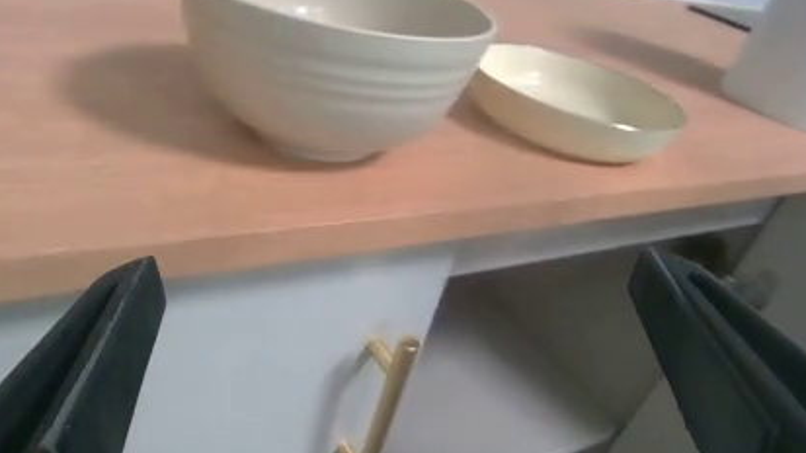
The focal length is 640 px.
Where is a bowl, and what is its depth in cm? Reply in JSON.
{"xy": [340, 47], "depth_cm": 23.7}
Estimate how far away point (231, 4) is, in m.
0.245
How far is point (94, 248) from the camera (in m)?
0.219
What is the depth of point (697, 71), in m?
0.665
